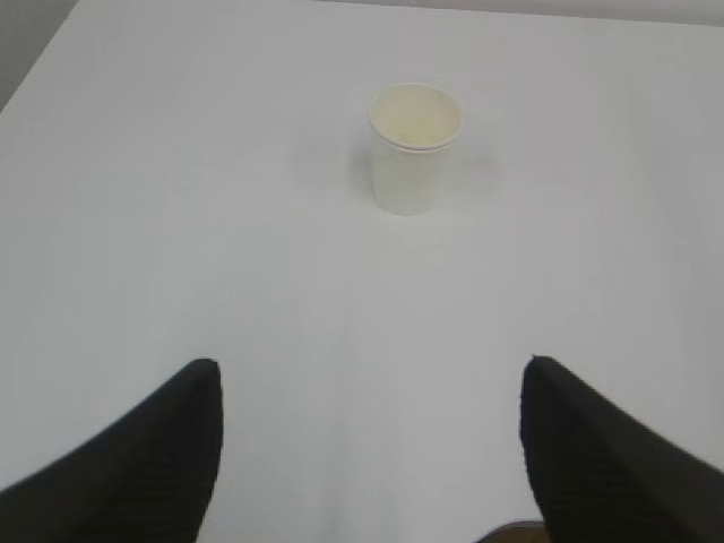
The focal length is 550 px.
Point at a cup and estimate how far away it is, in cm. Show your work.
Location: (415, 119)
Endpoints: (415, 83), (415, 214)
Span in pixels = 214 - 83 = 131 px
Physical span: about 10.4 cm
Depth = focal length * physical span / span in pixels = 550 * 10.4 / 131 = 43.7 cm
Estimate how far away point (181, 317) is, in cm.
40.0
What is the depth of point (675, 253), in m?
0.459
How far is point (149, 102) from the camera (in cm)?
54.2
